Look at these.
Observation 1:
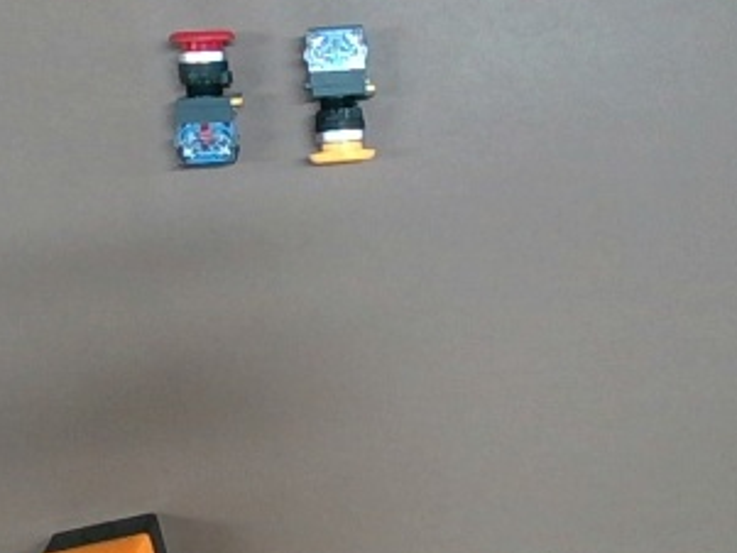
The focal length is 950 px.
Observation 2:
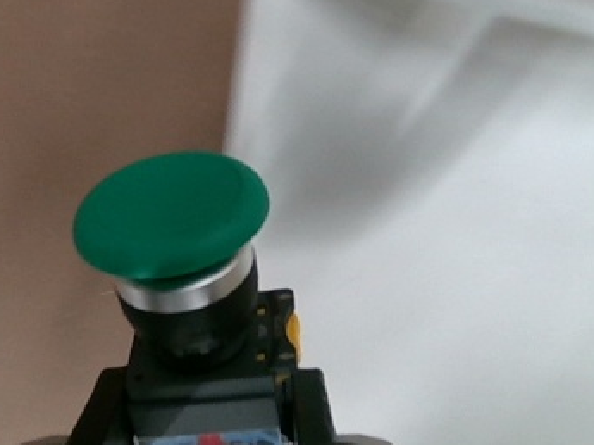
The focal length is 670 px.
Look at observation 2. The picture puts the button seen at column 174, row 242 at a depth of 13 cm.
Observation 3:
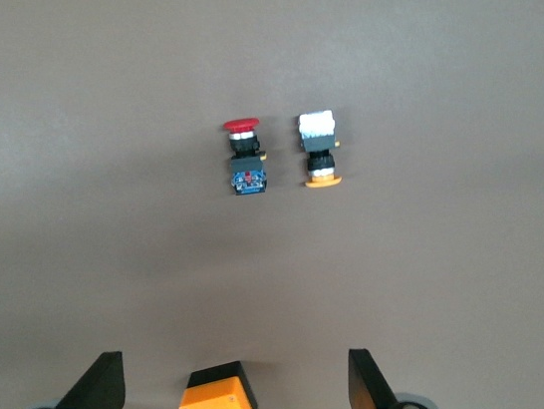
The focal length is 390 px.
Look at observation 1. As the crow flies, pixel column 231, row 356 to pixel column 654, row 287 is 27 cm.
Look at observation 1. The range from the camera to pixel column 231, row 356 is 59 cm.
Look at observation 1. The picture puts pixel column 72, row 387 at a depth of 59 cm.
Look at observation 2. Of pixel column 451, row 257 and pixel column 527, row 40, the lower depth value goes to pixel column 527, row 40.
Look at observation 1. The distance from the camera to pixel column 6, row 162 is 56 cm.
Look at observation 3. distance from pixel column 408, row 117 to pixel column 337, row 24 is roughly 12 cm
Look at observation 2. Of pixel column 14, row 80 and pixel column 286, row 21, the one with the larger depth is pixel column 14, row 80.
